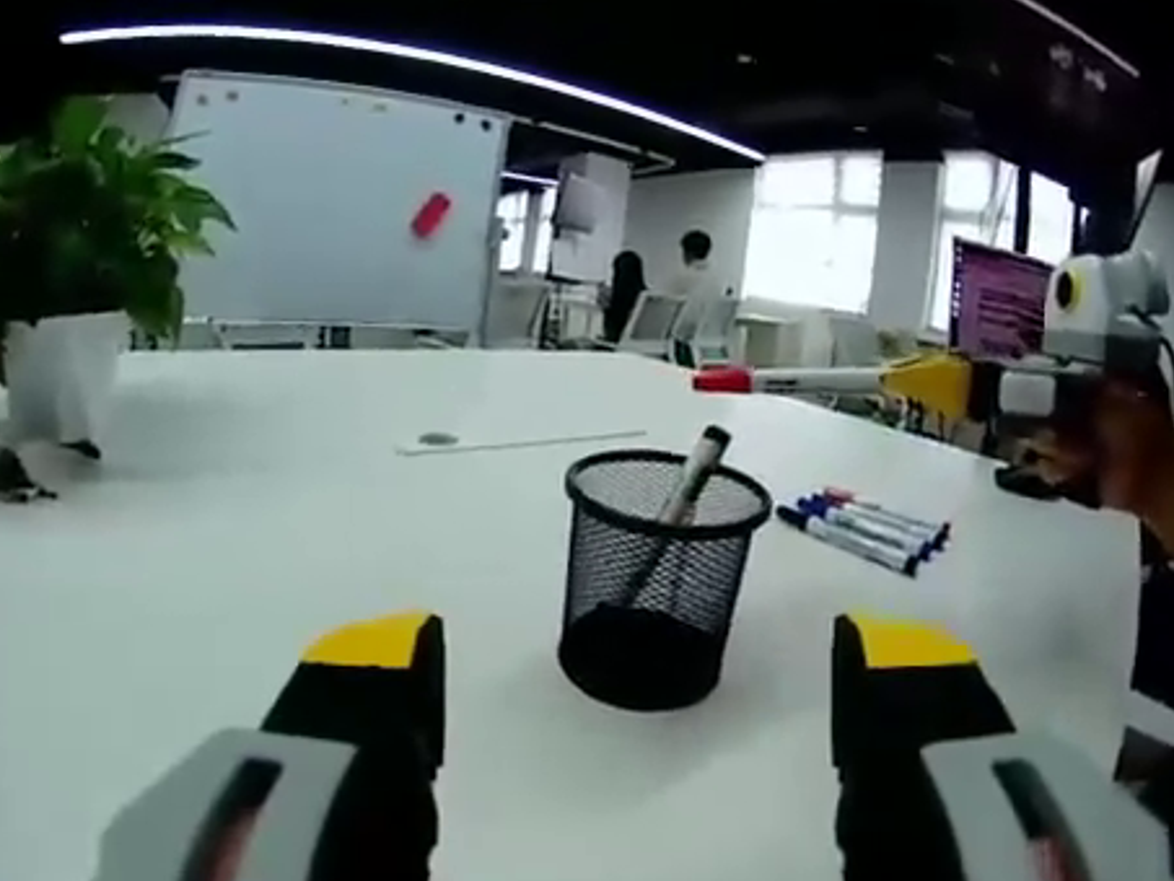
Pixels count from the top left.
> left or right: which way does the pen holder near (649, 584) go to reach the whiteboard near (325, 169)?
Left
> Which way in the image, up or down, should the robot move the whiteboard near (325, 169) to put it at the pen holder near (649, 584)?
Down
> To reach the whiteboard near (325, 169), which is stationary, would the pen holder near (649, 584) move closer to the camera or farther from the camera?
Farther
